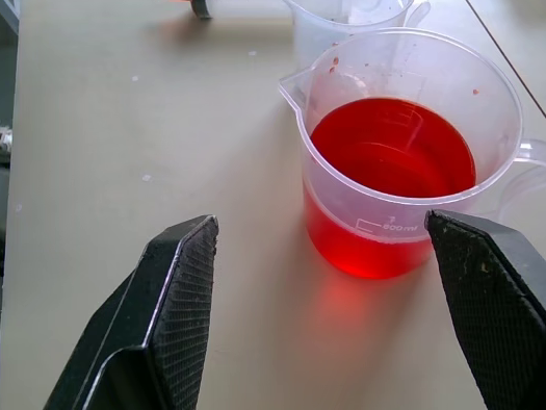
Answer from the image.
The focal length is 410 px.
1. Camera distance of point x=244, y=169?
I'd estimate 28 centimeters.
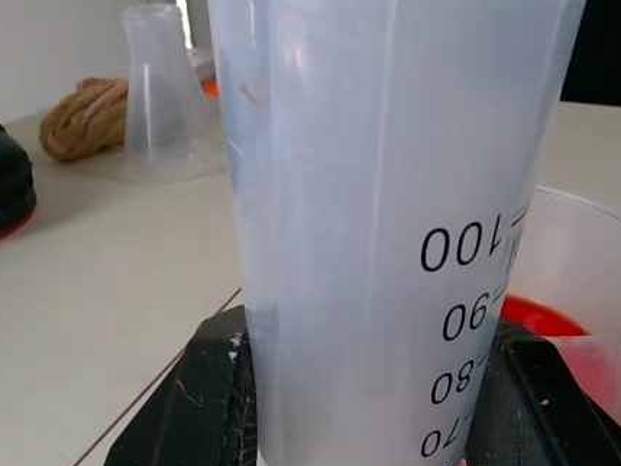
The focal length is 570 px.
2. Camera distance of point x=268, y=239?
I'd estimate 7 centimeters.
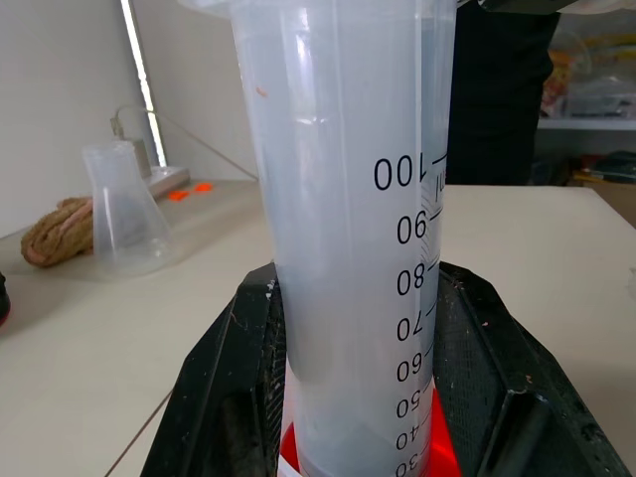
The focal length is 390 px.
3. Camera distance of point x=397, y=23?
I'd estimate 6 centimeters.
